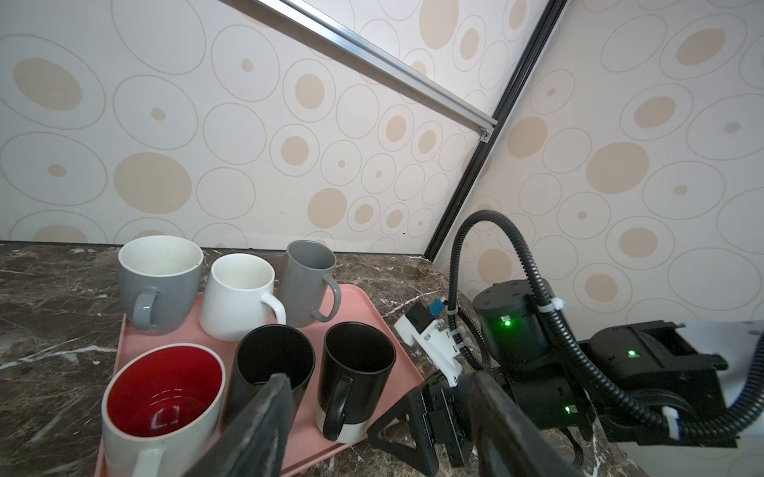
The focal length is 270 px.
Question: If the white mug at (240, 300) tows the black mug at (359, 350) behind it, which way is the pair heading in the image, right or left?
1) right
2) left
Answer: 2)

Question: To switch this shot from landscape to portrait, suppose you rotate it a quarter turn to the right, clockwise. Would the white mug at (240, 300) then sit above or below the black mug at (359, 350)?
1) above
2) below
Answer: 1)

